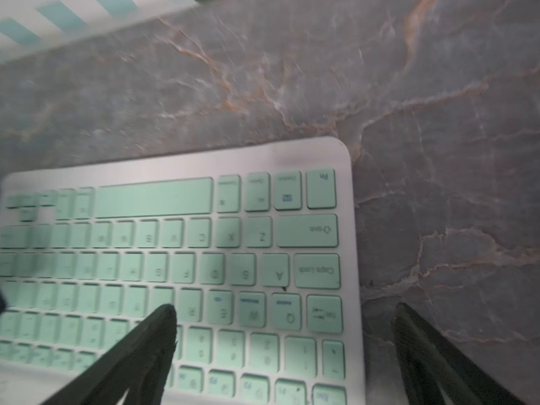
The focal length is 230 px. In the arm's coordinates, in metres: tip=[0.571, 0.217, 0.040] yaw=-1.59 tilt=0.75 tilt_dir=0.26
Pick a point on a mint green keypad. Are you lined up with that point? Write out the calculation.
Mint green keypad: at (221, 379)
Spot straight below the gripper: (295, 313)
Offset right in the picture ≈ -0.037 m
Offset up in the picture ≈ -0.032 m
Picture right, in the arm's axes = (cos(yaw), sin(yaw)) = (cos(-1.59), sin(-1.59)) = (-0.019, -1.000)
Picture up, in the arm's axes = (-sin(yaw), cos(yaw)) = (1.000, -0.019)
Move = offset right × picture right + offset up × picture up = -0.037 × (-0.019, -1.000) + (-0.032) × (1.000, -0.019) = (-0.031, 0.038) m
Target = tip + move = (0.571, 0.217) + (-0.031, 0.038) = (0.540, 0.255) m
Length of the move = √((-0.031)² + 0.038²) = 0.049 m
Lined up (within 0.02 m)? 0.049 ≥ 0.02, so no
